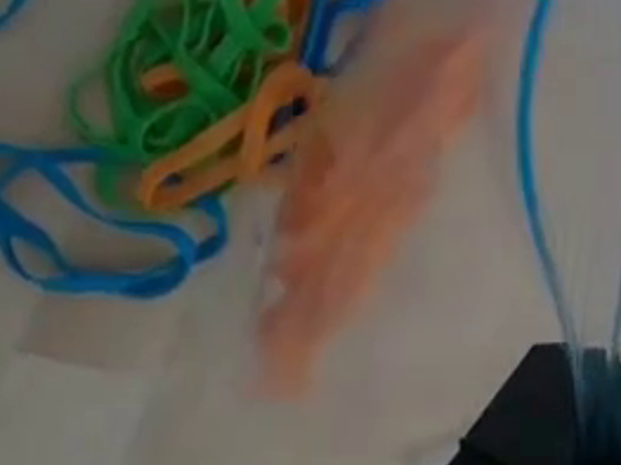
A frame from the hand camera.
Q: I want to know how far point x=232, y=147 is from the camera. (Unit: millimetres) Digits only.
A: 260
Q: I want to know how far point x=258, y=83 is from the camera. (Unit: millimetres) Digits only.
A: 253
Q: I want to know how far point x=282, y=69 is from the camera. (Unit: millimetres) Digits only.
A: 252
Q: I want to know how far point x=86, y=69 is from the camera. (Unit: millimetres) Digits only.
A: 255
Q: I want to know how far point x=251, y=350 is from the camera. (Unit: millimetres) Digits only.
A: 289
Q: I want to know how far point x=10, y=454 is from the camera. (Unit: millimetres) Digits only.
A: 266
